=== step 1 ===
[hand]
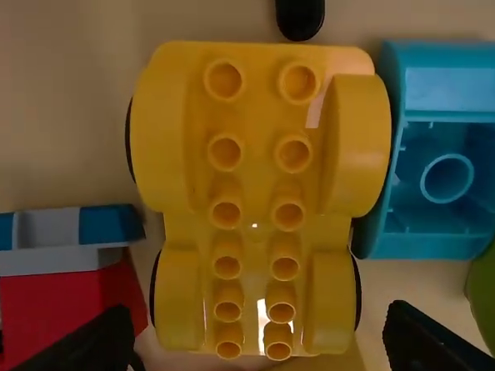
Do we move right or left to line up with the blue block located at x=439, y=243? right
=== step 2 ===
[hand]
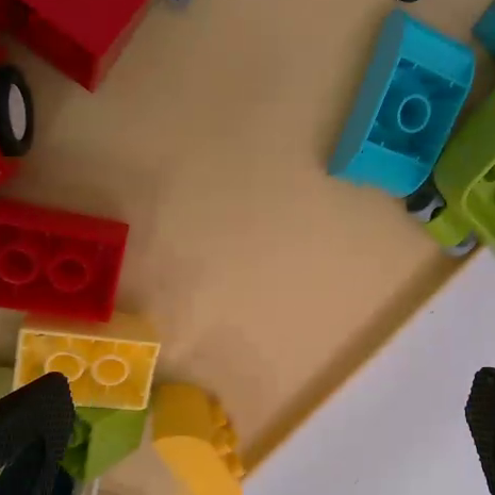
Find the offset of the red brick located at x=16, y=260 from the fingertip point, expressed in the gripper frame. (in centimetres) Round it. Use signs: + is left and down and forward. +9, -1, +5
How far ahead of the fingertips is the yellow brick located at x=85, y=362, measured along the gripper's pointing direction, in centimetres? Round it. 5
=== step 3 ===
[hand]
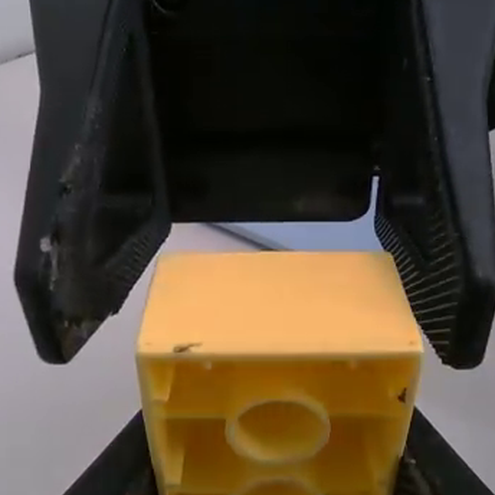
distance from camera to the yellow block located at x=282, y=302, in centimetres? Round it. 7
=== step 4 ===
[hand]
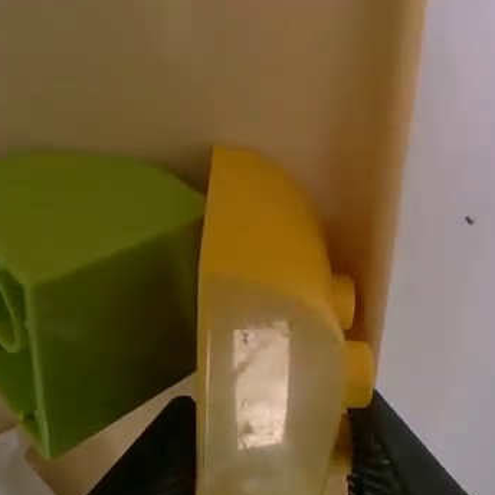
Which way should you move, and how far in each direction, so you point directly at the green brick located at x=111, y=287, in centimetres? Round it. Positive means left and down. +2, -3
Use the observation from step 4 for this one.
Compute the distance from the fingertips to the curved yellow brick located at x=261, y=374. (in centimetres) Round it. 3
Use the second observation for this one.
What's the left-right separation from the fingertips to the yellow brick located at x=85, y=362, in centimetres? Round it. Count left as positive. +7
